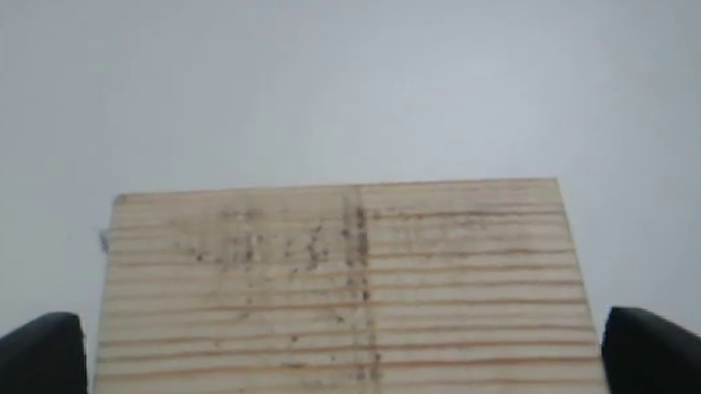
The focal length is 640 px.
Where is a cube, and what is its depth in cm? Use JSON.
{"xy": [340, 359], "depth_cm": 10.2}
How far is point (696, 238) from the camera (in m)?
0.200
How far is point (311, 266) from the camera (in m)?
0.109
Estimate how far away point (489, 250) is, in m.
0.111
